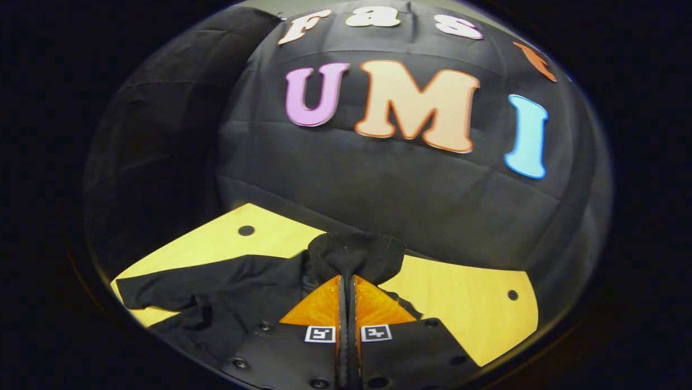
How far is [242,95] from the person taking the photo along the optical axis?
685 mm

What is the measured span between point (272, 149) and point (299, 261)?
1.807ft

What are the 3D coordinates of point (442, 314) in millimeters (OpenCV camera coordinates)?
(198, 268, 256)

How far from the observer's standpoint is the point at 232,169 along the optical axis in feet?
2.60

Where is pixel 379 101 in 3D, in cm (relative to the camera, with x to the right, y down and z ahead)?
(10.3, -33.1, 49.9)

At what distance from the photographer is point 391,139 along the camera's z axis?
1.700ft

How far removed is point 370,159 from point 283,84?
52.5cm

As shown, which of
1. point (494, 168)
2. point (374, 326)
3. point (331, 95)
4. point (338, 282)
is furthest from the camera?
point (331, 95)

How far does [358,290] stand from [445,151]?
0.51 meters

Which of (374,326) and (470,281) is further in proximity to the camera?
(470,281)

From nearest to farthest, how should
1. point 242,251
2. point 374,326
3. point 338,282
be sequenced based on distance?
point 374,326
point 338,282
point 242,251

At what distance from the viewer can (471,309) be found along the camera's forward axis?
25.8 cm

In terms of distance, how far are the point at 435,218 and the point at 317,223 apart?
0.42 m

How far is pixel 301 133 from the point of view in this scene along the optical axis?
623mm

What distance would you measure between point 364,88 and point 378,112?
0.11 metres

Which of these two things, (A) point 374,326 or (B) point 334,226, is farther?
(B) point 334,226

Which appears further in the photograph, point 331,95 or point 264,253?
point 331,95

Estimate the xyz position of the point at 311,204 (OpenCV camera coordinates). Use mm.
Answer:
(-127, 36, 673)

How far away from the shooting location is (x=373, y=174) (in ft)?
1.85

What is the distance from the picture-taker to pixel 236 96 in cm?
69.9

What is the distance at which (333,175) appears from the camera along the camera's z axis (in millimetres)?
615

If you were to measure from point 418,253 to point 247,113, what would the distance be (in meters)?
0.97

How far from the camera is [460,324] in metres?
0.22
